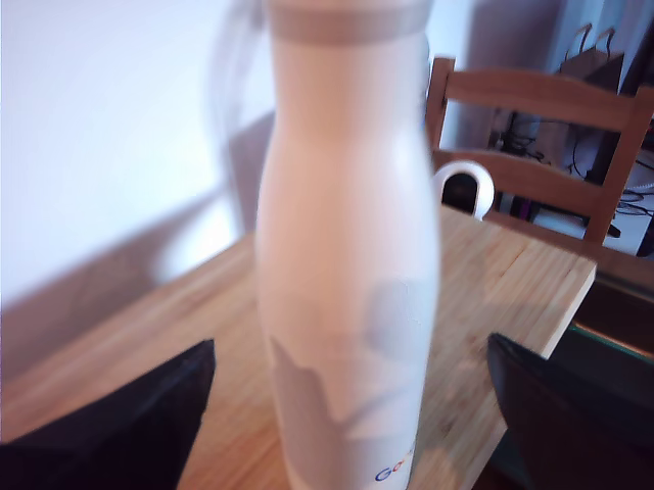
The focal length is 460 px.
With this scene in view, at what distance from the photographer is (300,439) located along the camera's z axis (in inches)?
7.68

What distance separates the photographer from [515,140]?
1475mm

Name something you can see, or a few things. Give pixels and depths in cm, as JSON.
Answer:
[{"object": "shelf", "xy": [511, 276], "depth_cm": 38.8}, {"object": "bottle", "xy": [348, 265], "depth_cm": 14.0}]

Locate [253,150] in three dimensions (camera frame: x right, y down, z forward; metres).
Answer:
(-0.107, -0.131, 0.582)

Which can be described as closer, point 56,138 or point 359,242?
point 359,242

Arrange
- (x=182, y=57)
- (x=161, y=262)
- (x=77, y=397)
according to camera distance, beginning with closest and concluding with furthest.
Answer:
(x=77, y=397)
(x=182, y=57)
(x=161, y=262)

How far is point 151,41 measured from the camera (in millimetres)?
424

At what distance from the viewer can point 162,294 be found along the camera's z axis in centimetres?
38.4

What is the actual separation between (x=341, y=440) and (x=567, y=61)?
1.65 m

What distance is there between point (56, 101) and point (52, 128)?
2.3cm

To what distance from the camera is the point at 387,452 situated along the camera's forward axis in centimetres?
19.6

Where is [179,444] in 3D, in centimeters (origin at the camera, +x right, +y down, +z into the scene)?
(-3.8, 4.5, 11.0)

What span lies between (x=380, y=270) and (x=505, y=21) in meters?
1.05

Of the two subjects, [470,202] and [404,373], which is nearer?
[404,373]

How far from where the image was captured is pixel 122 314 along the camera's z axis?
1.208 feet

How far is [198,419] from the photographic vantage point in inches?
4.74

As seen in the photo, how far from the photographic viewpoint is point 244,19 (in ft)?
1.60

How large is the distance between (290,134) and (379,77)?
29mm
